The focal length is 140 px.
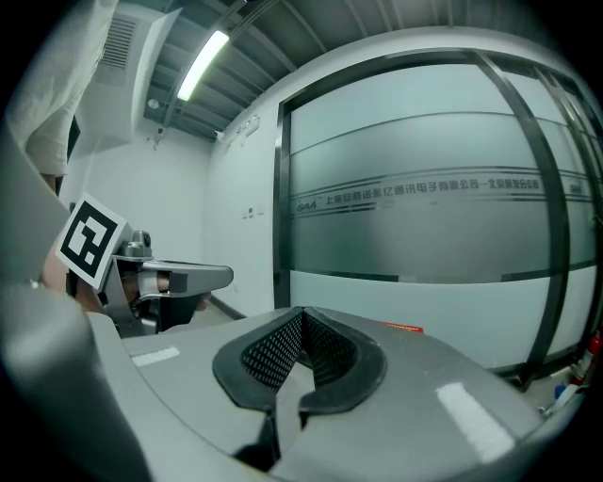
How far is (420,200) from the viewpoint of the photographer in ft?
2.188

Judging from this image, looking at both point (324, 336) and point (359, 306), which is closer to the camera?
point (324, 336)

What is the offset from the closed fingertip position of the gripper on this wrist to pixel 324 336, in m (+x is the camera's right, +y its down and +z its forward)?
(0.020, 0.009, -0.029)

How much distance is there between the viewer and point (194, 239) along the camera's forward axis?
8.036ft

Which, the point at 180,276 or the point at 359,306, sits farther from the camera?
the point at 359,306

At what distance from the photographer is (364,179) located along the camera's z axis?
86.6 cm

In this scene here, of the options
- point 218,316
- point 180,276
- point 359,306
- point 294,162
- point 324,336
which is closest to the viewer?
point 324,336

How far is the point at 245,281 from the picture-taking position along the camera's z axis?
5.022ft

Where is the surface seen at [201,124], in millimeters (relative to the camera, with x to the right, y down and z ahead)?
(-2138, -2358, 2110)

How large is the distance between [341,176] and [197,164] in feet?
10.350

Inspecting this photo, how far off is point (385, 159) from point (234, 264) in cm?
188.2

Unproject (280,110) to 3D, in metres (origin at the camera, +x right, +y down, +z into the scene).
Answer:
(-0.260, -1.413, 1.261)

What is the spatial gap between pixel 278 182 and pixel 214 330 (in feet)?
4.158

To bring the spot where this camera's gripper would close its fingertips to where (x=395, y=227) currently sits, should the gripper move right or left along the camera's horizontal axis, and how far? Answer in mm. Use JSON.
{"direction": "right", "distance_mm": 547}

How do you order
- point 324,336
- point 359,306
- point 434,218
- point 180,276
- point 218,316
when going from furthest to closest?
point 218,316 > point 359,306 > point 434,218 > point 180,276 > point 324,336

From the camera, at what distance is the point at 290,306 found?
1199 mm

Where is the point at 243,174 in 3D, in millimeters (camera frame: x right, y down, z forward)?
(-760, -797, 1638)

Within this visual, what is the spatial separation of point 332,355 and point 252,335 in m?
0.048

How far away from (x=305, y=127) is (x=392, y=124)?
780mm

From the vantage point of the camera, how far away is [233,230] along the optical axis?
1.709 metres

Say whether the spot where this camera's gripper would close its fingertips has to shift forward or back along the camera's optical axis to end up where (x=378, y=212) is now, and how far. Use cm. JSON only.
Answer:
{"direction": "forward", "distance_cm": 70.7}

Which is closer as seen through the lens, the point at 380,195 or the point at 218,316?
the point at 380,195

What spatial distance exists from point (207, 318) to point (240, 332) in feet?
7.632

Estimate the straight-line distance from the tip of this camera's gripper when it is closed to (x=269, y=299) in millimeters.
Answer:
1345

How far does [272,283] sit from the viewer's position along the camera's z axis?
1.268 m

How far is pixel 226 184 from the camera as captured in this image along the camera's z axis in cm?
192.0

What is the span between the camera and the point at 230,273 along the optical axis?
0.505 ft
